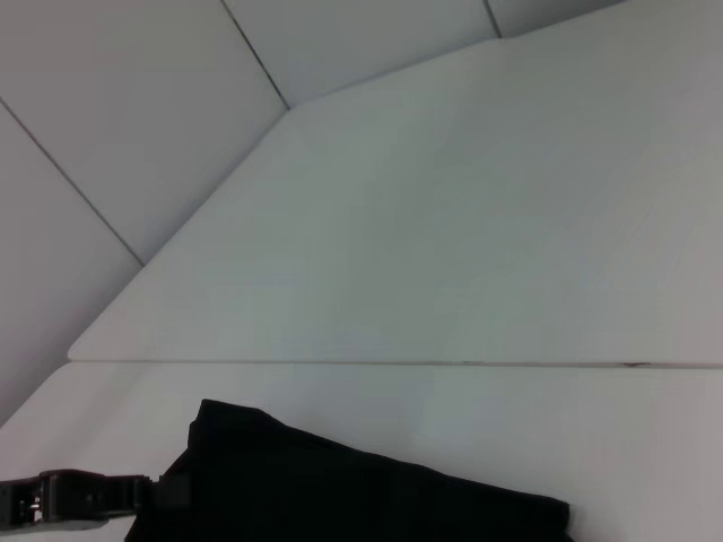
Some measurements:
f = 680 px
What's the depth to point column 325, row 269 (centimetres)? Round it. It's roughly 69 centimetres from the lens.
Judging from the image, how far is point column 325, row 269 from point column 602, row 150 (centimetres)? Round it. ~28 centimetres
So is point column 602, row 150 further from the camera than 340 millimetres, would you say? yes
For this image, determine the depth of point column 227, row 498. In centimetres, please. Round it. 48 centimetres, roughly.
